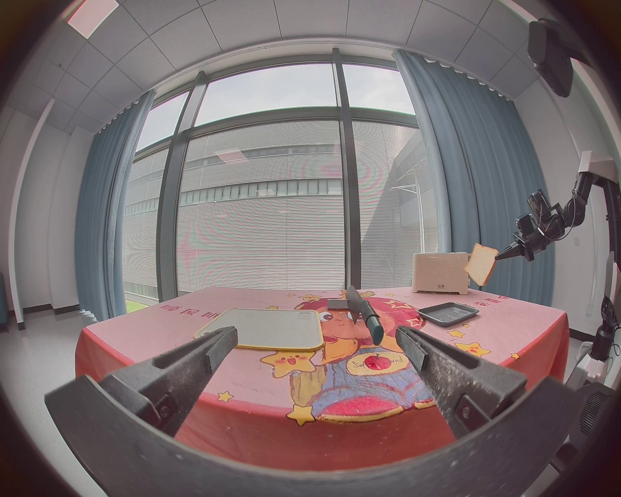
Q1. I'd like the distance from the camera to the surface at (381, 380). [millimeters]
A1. 178mm

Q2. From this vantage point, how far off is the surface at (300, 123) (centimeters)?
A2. 113cm

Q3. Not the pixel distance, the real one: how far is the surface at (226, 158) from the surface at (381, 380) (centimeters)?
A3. 154cm

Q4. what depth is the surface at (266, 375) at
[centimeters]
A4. 20cm

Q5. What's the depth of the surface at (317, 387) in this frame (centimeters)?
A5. 18cm

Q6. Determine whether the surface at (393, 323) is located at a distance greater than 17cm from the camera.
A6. yes

